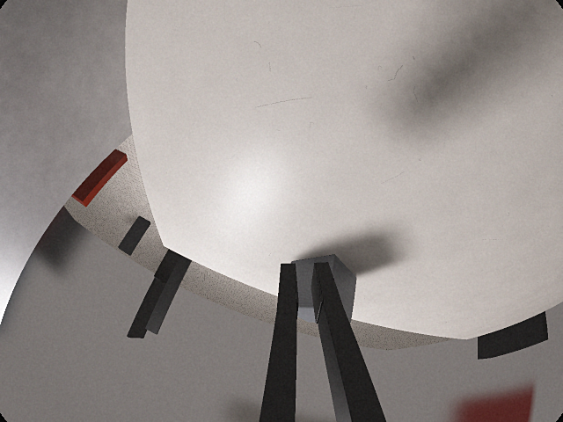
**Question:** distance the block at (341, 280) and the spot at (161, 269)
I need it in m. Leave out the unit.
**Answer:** 2.027

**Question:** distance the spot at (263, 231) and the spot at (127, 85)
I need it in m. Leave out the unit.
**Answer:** 0.180

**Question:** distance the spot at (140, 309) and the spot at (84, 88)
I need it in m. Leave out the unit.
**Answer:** 2.725

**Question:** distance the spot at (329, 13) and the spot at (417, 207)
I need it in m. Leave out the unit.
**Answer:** 0.135

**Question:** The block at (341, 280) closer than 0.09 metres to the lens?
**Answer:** nope

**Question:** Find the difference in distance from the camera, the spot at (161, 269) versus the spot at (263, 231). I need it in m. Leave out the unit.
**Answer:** 1.558

